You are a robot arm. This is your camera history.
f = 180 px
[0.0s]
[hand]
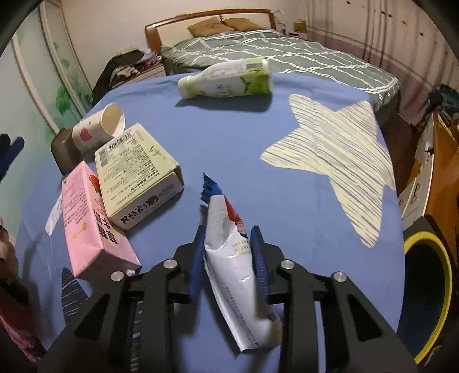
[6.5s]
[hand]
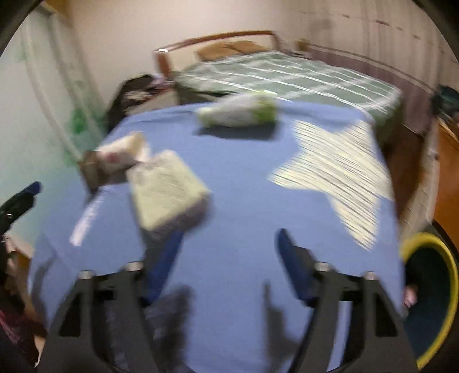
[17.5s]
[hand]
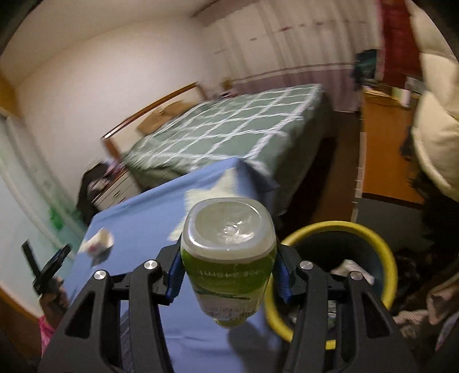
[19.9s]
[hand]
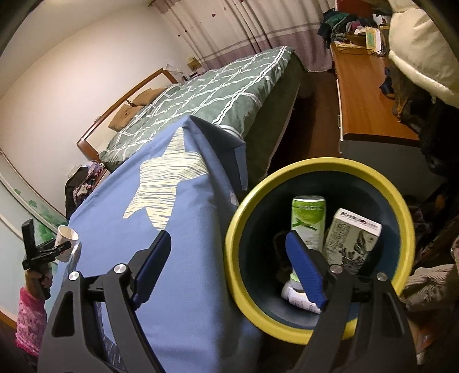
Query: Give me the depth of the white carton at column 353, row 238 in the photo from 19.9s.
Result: The depth of the white carton at column 353, row 238 in the photo from 19.9s is 188 millimeters.
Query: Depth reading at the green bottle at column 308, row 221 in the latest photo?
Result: Seen from the camera, the green bottle at column 308, row 221 in the latest photo lies at a depth of 225 millimeters.
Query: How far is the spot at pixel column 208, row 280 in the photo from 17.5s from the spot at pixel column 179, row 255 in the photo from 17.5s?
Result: A straight line from the spot at pixel column 208, row 280 in the photo from 17.5s to the spot at pixel column 179, row 255 in the photo from 17.5s would be 20 millimeters long.
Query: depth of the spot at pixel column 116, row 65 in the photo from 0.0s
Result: The camera is separated from the spot at pixel column 116, row 65 in the photo from 0.0s by 1228 millimeters.
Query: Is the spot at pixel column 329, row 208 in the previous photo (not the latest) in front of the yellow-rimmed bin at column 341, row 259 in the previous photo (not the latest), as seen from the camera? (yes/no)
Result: no
